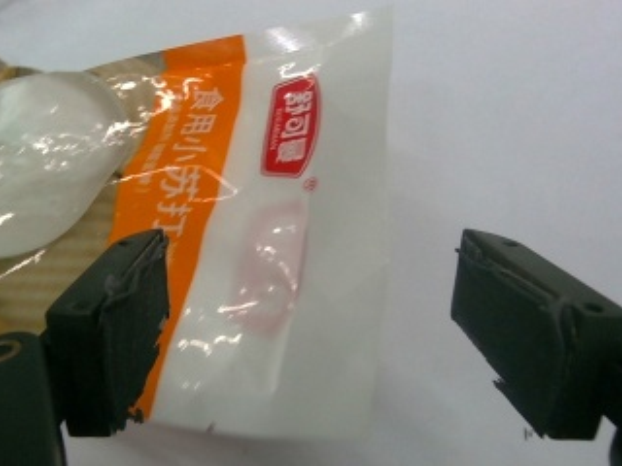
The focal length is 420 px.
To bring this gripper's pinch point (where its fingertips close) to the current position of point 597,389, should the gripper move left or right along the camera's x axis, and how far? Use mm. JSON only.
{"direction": "right", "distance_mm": 46}

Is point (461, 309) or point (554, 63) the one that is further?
point (554, 63)

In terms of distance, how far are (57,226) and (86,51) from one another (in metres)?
0.122

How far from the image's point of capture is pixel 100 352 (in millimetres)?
63

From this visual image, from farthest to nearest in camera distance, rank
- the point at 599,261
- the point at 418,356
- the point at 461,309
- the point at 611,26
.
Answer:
the point at 611,26
the point at 599,261
the point at 418,356
the point at 461,309

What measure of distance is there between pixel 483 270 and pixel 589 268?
0.128 m

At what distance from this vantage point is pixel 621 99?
22.6 centimetres

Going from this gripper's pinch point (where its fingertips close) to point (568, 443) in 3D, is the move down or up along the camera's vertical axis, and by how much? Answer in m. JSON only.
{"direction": "down", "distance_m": 0.068}

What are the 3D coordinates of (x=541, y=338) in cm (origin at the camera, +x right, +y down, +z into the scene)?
(3.8, 1.8, 7.3)

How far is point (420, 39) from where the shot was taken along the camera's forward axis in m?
0.240

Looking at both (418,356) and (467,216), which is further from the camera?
(467,216)

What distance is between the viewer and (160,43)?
0.230 metres

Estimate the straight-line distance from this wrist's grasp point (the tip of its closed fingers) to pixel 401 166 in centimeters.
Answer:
10.6

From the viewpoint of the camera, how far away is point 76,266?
0.501 ft

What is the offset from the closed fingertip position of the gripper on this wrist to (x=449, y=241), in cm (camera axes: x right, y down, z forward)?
(6.0, -0.3, 7.5)

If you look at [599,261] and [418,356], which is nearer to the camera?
[418,356]

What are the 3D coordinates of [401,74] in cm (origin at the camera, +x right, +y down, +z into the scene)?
(4.7, -8.4, 22.7)

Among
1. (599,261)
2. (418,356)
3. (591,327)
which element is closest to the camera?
(591,327)

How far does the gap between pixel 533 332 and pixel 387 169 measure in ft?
0.438

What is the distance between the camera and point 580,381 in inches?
2.73

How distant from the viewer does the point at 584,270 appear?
0.186 meters

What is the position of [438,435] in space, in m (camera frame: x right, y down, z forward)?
(0.045, 0.073, 0.156)

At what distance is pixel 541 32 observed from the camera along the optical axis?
24.5 centimetres

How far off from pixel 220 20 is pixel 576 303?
0.780ft

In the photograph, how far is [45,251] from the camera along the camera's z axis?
15.4 cm

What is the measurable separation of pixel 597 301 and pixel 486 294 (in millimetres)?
20

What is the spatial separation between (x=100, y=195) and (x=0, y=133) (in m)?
0.049
